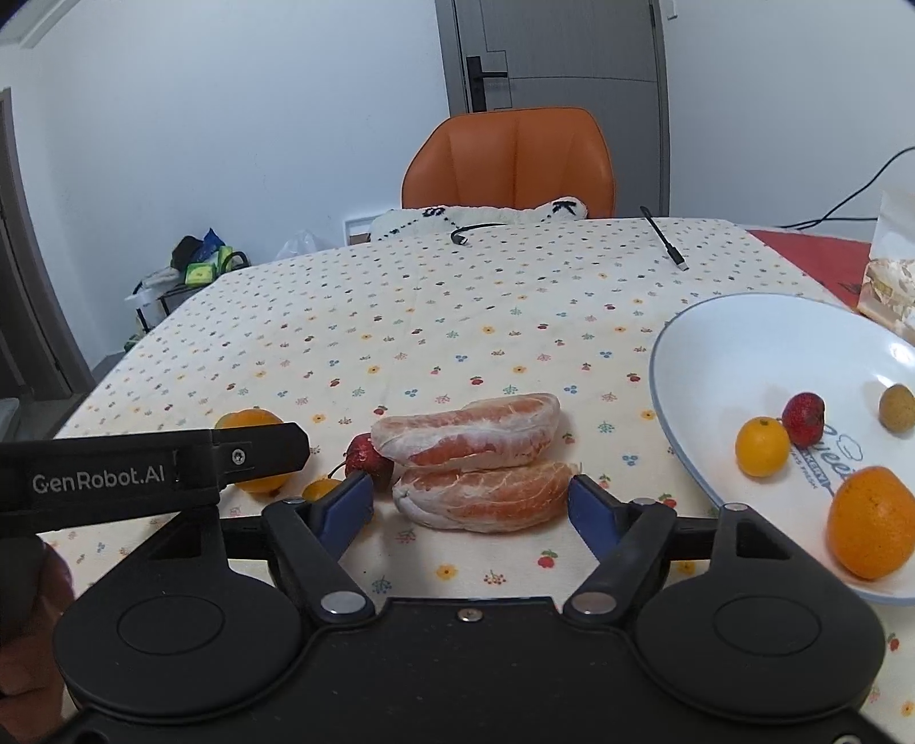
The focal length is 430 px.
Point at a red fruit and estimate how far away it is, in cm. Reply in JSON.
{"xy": [366, 455], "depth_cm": 17.1}
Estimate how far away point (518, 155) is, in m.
0.853
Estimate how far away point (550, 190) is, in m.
0.838
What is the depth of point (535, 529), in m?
0.159
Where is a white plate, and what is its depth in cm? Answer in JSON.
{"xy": [744, 344], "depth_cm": 20.6}
